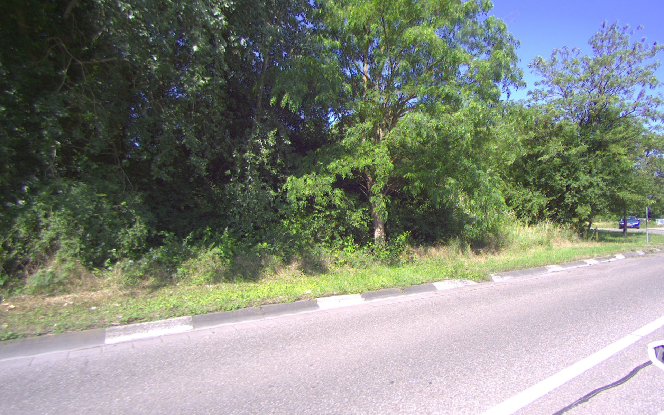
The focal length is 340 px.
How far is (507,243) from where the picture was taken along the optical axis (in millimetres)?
13801

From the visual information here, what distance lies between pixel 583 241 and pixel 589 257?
6.39 meters

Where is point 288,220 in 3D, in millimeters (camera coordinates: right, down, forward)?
(-1653, 348, 12184)

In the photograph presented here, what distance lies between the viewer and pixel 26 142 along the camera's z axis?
8510 mm

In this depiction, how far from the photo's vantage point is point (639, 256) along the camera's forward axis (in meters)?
13.1

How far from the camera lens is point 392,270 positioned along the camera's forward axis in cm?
836

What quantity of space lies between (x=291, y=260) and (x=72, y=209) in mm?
4999

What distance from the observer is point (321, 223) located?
465 inches

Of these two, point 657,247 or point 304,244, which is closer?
point 304,244

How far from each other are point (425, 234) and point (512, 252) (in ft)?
14.9

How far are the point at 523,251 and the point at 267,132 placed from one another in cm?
1025

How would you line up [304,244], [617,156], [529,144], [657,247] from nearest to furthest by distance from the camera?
[304,244] < [657,247] < [617,156] < [529,144]

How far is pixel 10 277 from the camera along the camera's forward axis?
6.42 m

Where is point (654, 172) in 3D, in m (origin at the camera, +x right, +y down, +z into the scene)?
(23.87, -2.68, 25.41)

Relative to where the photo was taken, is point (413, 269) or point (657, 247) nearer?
point (413, 269)

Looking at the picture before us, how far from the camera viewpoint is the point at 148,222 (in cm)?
983

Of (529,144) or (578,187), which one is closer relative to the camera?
(578,187)

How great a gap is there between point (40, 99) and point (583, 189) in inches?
918

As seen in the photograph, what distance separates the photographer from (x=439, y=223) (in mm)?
15656

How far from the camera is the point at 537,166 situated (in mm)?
21518

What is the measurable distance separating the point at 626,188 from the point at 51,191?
25.9 meters

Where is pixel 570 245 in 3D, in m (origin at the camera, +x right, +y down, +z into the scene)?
(10.83, 1.55, 15.61)

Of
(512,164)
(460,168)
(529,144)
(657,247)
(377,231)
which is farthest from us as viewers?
(512,164)
